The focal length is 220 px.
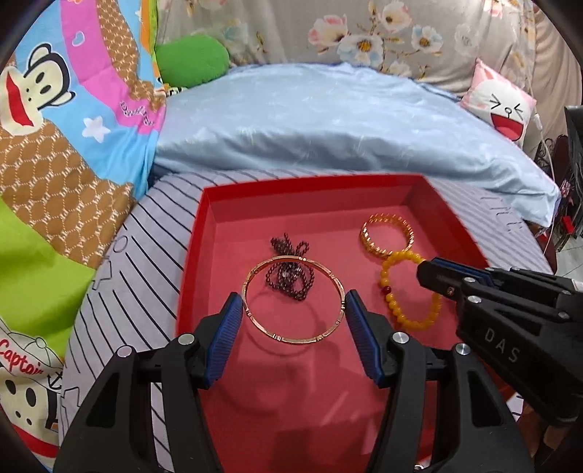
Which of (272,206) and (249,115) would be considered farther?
(249,115)

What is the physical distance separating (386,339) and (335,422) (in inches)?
3.72

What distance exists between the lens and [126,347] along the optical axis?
0.06 meters

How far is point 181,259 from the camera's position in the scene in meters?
0.21

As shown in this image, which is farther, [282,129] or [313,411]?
[282,129]

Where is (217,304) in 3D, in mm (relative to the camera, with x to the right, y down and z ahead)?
(-62, 57, 174)

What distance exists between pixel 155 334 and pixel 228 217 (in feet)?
0.46

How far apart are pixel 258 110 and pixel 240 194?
0.893ft

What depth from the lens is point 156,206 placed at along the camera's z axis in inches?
10.30

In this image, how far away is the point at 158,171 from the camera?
1.120 ft

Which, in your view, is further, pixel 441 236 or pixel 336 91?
pixel 336 91

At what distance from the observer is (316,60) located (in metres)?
0.80

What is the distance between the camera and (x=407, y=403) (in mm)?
43

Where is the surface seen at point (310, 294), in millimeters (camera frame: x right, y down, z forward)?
(15, 48, 181)

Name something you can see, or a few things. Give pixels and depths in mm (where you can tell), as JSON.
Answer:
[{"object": "thin gold bangle", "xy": [294, 298]}, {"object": "red tray", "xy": [204, 233], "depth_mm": 190}]

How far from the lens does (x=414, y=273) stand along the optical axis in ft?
0.63

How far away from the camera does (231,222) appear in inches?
9.23

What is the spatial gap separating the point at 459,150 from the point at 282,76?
0.65m
